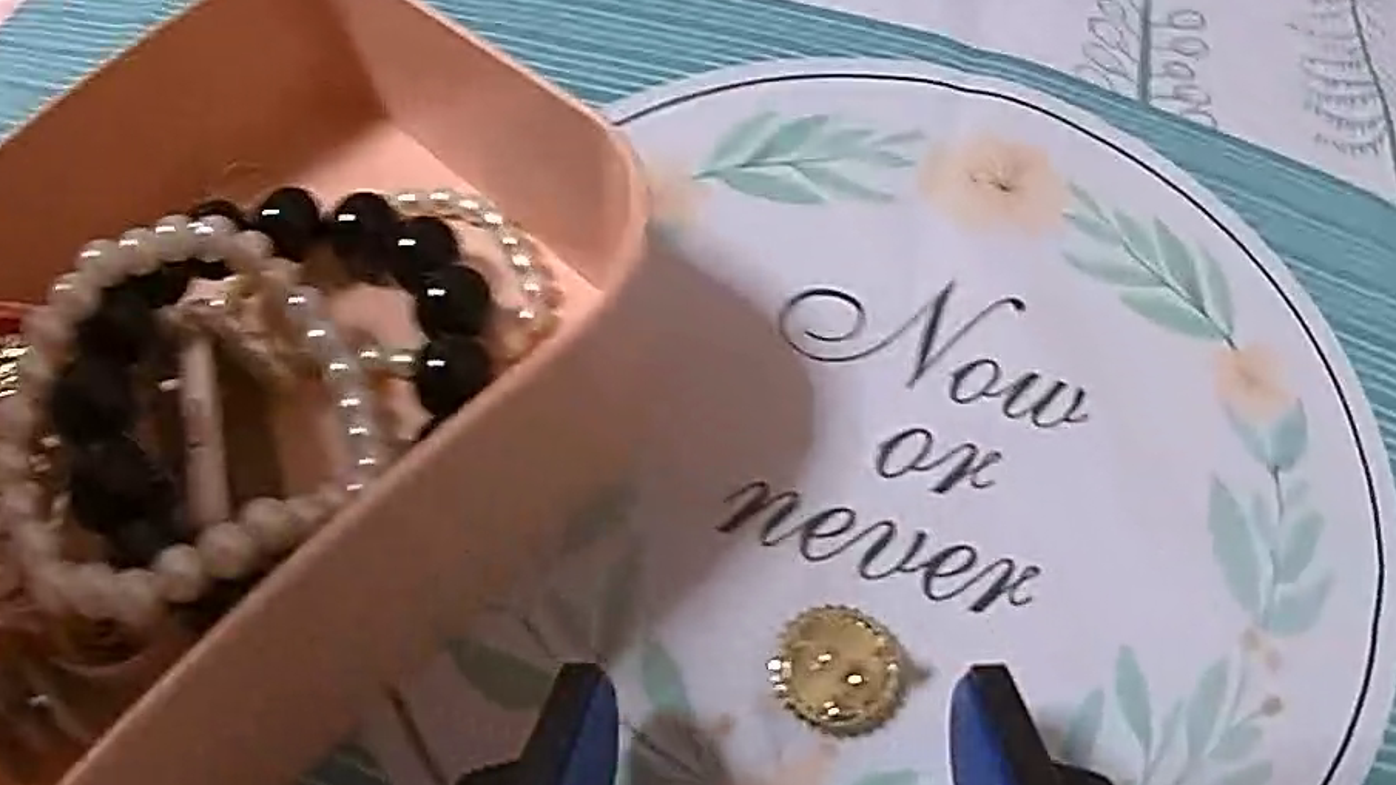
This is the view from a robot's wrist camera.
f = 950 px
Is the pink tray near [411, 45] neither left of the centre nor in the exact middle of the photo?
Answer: No
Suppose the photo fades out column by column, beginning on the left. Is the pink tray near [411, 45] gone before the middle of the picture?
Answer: Yes
